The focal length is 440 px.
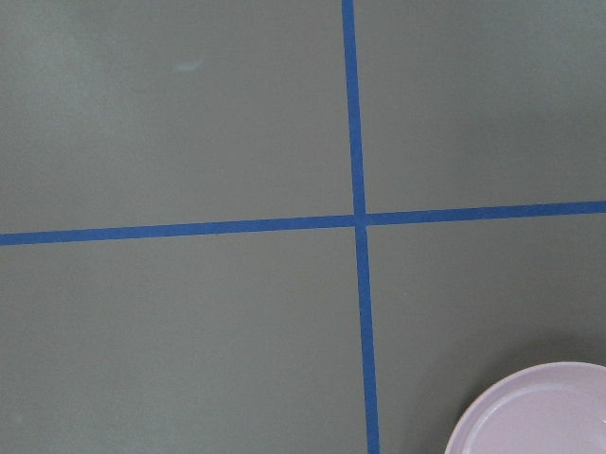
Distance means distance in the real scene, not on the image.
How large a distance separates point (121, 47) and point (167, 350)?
267 millimetres

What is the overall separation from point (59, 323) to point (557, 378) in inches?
16.45

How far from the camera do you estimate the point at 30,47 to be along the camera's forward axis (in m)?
0.388

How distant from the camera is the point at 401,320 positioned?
1.212 ft

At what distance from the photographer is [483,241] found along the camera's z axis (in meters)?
0.368

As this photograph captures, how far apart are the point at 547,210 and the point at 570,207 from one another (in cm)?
1.9

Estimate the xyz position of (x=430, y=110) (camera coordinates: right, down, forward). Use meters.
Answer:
(0.107, -0.100, 0.371)

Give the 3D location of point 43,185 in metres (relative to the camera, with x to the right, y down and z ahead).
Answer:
(-0.229, -0.038, 0.386)

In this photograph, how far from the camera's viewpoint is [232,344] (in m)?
0.376

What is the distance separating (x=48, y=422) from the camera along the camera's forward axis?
0.381 metres

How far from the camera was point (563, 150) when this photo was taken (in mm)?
366

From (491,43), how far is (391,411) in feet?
1.051

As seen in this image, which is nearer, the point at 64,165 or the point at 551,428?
the point at 551,428

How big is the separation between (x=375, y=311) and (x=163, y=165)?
8.72 inches

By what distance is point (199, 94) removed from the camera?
1.248 feet

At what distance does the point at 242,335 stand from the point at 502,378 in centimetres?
22.0

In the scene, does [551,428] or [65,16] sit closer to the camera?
[551,428]

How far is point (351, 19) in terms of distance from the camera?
374mm

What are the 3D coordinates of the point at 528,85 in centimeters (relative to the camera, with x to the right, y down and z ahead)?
(18.9, -12.0, 36.7)

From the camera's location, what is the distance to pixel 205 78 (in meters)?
0.380
